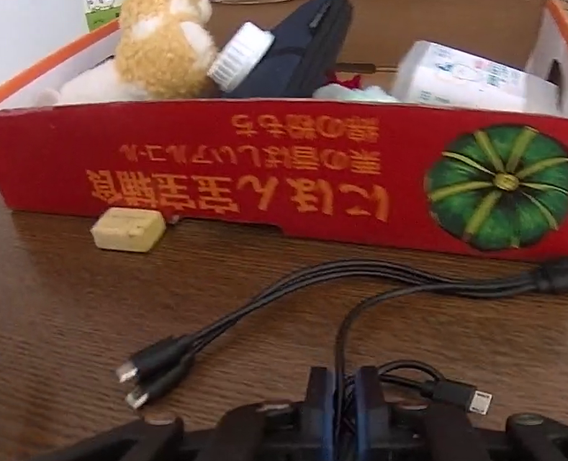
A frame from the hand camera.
- Using depth, how far is the block near (129, 229) from the point at (455, 242)? Round it. Tell me briefly.
- Around 0.15 meters, point to point.
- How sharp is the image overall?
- The image is somewhat soft and slightly blurry, with little fine detail.
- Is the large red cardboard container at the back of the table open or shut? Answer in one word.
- Open
- The point at (16, 44) is further than the box near (298, 181) by how much? Round it. Tell me briefly.
- Around 0.59 meters, I think.
- Measure the box near (298, 181) to the point at (185, 31), straight line. Round it. Tell me briefly.
- Looks like 0.12 meters.
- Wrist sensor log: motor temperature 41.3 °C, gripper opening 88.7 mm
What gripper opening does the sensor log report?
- It reports 88.7 mm.
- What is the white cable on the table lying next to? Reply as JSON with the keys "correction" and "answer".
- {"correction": "The cable on the table is black, not white.", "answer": "It lies in front of the red box, near the gripper."}
